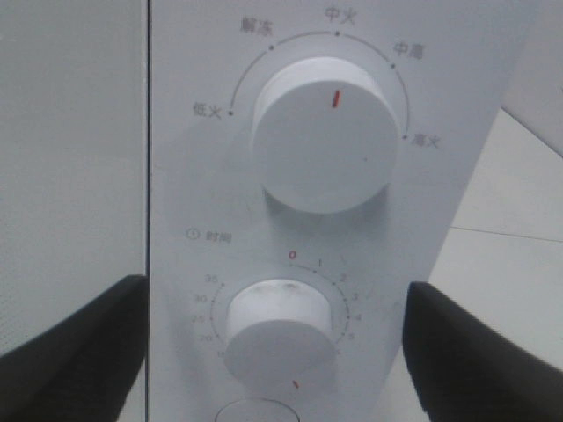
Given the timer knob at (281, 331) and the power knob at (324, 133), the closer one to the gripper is the timer knob.
